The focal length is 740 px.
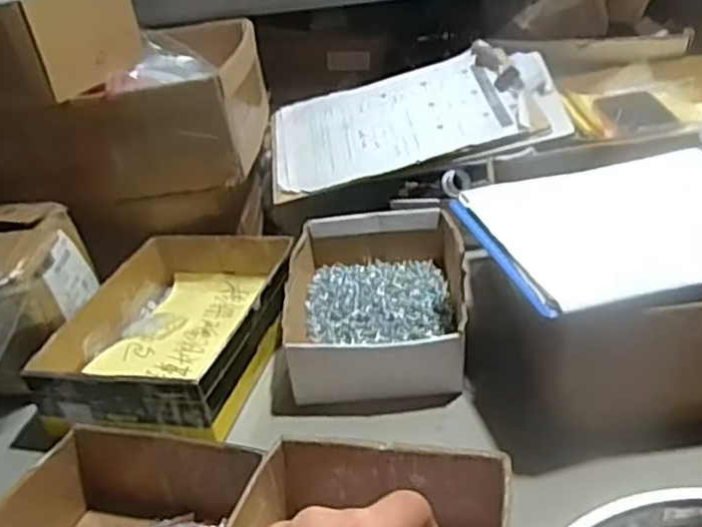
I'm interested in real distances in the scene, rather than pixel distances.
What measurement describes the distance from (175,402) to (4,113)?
35.3 cm

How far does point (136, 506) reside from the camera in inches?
22.69

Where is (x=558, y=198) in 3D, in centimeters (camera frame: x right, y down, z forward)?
(19.6, -6.2, 69.3)

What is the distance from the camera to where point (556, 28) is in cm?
100.8

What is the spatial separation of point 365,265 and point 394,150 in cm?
14.1

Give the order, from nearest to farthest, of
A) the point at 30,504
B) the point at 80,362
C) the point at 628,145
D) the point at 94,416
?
the point at 30,504 → the point at 94,416 → the point at 80,362 → the point at 628,145

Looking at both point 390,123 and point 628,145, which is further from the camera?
point 390,123

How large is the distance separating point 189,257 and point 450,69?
1.348ft

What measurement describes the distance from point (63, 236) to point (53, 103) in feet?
0.433

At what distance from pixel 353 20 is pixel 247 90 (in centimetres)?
32.7

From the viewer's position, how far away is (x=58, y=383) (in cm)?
65.2

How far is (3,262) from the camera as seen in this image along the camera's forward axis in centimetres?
65.1

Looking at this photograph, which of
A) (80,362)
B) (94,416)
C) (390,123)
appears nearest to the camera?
(94,416)

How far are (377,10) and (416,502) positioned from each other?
935 mm

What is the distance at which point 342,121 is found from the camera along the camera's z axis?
0.929 metres

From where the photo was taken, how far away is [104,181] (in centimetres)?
78.5

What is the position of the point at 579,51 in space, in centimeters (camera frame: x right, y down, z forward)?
(30.0, -27.8, 96.4)

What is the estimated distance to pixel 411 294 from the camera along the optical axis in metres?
0.759

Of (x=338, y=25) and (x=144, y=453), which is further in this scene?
(x=338, y=25)

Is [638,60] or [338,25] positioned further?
[338,25]

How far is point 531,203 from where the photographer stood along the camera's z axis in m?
0.691

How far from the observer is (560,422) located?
578 millimetres

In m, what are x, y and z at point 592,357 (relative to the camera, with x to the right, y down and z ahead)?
(0.182, 0.071, 0.553)
